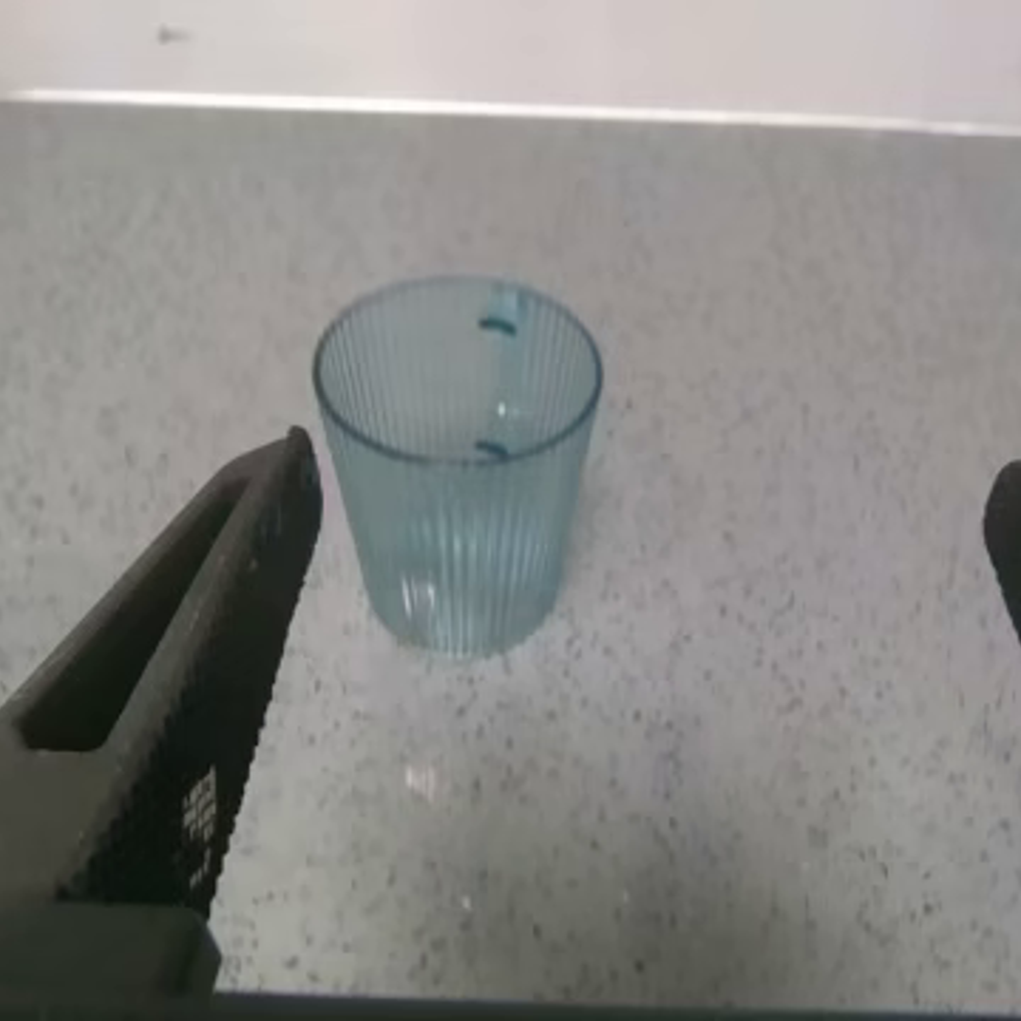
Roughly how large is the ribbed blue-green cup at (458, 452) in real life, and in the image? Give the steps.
Physical size ≈ 12.6 cm
Endpoints: (458, 279), (458, 653)
Size in the image = 653 − 279 = 374 px
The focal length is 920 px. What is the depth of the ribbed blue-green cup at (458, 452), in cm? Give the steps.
Depth = focal length × physical size / size in the image = 920 × 12.6 / 374 = 31.0 cm
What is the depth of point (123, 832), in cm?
7.2
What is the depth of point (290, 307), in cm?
44.9
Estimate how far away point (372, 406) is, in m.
0.302
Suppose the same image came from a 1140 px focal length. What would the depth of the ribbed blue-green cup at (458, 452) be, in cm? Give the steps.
Depth = focal length × physical size / size in the image = 1140 × 12.6 / 374 = 38.4 cm
